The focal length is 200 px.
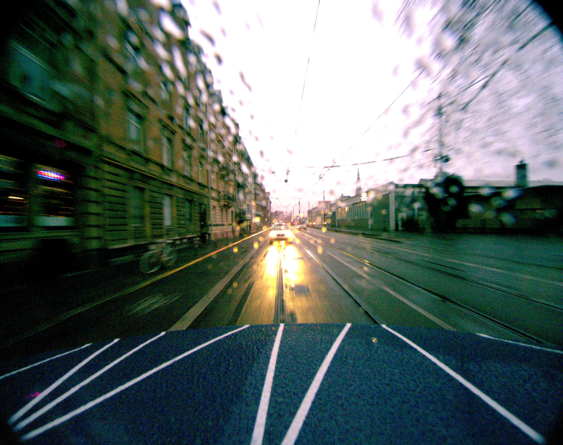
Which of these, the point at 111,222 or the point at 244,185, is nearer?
the point at 111,222

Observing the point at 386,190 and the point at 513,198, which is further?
the point at 386,190

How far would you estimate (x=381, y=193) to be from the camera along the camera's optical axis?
26268 mm

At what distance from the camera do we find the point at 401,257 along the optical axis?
8.26m

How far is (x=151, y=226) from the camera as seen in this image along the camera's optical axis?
33.8 feet

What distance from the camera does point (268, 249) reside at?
12.5 m

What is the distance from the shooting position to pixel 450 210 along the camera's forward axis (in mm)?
17296

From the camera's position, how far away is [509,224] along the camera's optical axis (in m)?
16.2

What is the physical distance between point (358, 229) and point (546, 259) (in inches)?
900

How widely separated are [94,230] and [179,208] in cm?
614

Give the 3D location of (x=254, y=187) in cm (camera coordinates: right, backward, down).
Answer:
(-720, -5147, -970)

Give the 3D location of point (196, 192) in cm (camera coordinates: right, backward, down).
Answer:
(-676, -1545, -250)

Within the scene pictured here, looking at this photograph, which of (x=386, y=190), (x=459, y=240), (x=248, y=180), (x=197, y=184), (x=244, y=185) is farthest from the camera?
(x=248, y=180)

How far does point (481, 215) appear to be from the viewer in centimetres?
1810

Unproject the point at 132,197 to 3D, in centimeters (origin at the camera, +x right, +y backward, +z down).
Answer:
(-704, -924, -128)

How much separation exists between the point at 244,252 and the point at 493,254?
11614 mm

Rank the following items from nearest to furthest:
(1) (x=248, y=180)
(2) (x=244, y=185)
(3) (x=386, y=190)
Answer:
(3) (x=386, y=190) < (2) (x=244, y=185) < (1) (x=248, y=180)

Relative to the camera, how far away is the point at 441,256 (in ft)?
27.2

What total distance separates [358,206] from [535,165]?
26975 mm

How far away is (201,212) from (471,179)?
1569 inches

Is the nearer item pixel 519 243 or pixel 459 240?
pixel 519 243

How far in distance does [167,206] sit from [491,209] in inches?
1021

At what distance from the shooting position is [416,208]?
951 inches
